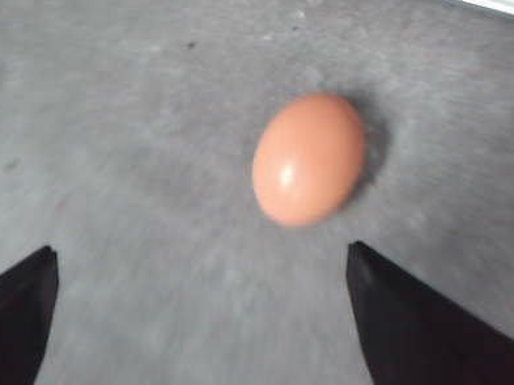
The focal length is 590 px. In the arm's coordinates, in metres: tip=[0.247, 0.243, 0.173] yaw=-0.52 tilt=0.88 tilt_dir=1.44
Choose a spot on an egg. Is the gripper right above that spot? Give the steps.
Egg: pixel (308, 157)
Where the gripper would land: (347, 325)
Offset right in the picture ≈ -0.003 m
Offset up in the picture ≈ 0.062 m
Picture right, in the arm's axes = (cos(yaw), sin(yaw)) = (cos(-0.52), sin(-0.52)) = (0.868, -0.497)
Picture up, in the arm's axes = (-sin(yaw), cos(yaw)) = (0.497, 0.868)
Move = offset right × picture right + offset up × picture up = -0.003 × (0.868, -0.497) + 0.062 × (0.497, 0.868) = (0.028, 0.055) m
New position = tip + move = (0.247, 0.243) + (0.028, 0.055) = (0.275, 0.298) m
Distance to move = √(0.028² + 0.055²) = 0.062 m
Lined up (within 0.02 m)? 0.062 ≥ 0.02, so no
